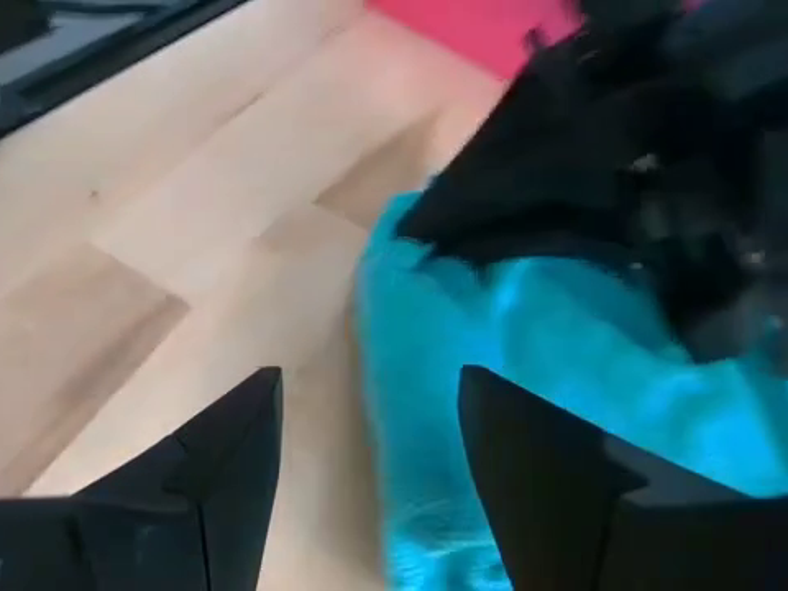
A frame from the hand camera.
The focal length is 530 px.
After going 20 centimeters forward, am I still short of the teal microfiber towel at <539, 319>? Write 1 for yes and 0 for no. 0
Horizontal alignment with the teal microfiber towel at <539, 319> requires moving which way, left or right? Right
